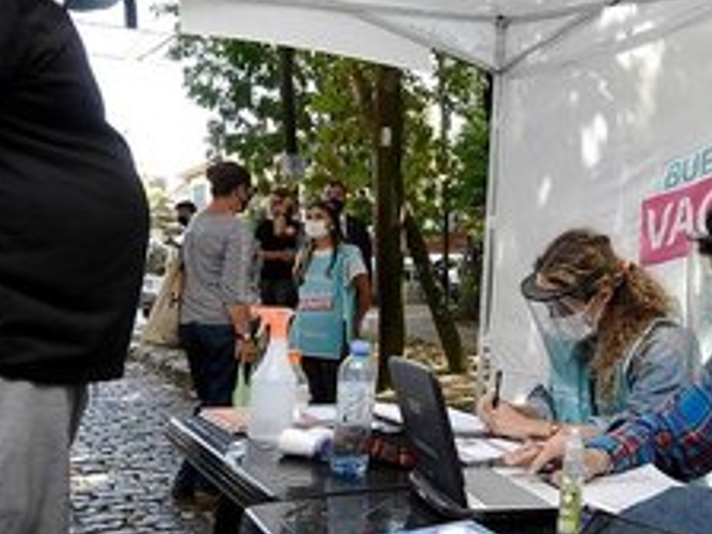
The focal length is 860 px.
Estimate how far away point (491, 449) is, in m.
2.020
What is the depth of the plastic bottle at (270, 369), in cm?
213.3
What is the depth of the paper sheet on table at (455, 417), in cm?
234.3
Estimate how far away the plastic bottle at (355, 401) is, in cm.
194.0
